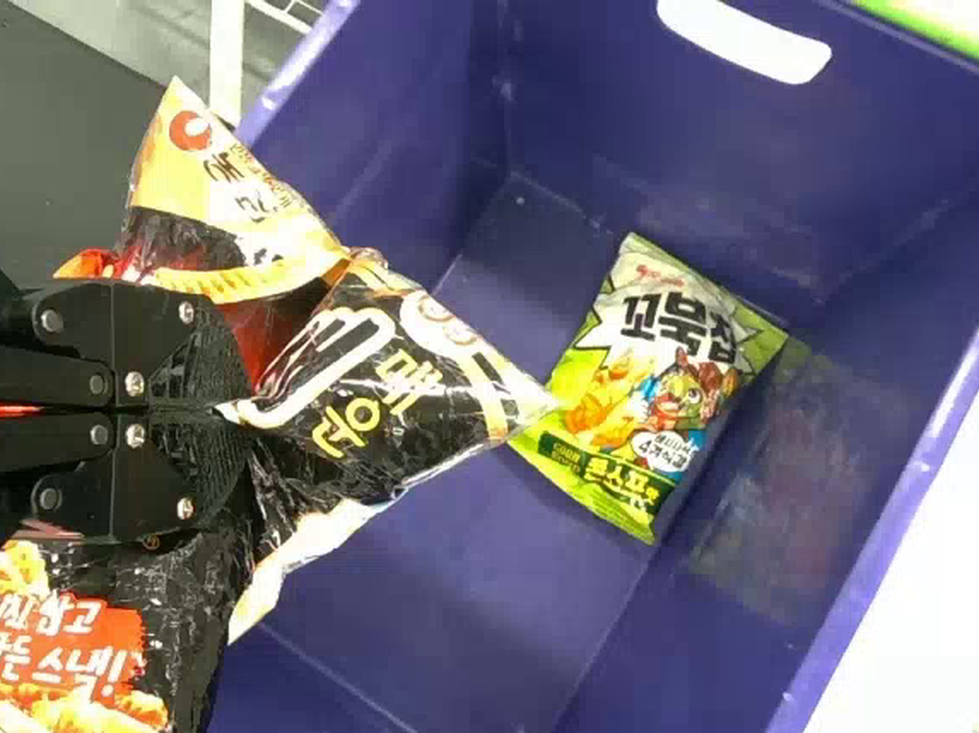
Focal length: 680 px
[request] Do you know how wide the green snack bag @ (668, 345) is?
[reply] Best guess: 8.5 cm.
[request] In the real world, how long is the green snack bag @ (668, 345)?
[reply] About 13.7 cm, I think.
